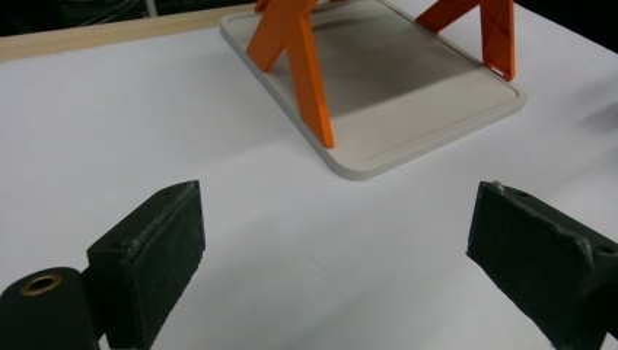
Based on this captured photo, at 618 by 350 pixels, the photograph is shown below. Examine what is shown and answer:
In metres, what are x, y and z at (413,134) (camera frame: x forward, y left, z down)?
(0.266, -0.088, -0.034)

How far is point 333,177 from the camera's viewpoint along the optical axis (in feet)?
0.775

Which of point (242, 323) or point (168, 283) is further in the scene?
point (242, 323)

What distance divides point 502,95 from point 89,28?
0.466m

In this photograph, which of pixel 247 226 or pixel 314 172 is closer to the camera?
pixel 247 226

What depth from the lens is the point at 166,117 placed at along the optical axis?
0.256 metres

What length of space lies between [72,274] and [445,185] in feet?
0.780

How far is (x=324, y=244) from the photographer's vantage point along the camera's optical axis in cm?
20.0

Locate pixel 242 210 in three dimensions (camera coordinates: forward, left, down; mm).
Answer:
(209, 44, 23)

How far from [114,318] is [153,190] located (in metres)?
0.163

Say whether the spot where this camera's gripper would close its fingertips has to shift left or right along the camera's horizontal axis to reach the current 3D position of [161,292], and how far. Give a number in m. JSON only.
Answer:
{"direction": "left", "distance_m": 0.043}

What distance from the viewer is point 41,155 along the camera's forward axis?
0.218 metres

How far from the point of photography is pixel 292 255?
7.59 inches

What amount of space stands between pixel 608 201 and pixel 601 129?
0.360 ft

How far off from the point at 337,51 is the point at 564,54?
32.3 centimetres

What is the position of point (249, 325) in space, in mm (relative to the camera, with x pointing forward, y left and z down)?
(165, 31, 79)

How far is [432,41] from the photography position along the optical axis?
379 mm

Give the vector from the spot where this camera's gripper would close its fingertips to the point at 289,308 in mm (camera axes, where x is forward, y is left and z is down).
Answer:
(59, 20, 65)

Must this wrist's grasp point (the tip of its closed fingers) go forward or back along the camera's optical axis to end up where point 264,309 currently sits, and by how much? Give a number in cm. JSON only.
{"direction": "forward", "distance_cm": 5.7}

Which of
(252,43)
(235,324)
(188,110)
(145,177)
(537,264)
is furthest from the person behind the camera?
(252,43)

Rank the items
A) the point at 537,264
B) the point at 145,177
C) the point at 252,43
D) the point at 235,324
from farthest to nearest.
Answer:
the point at 252,43
the point at 145,177
the point at 235,324
the point at 537,264

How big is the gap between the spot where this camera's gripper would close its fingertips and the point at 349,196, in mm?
115

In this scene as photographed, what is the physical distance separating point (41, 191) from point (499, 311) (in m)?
0.293

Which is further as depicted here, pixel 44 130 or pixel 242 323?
pixel 44 130

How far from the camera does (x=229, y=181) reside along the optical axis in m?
0.223

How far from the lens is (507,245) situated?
0.267ft

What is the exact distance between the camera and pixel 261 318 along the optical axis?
0.551 ft
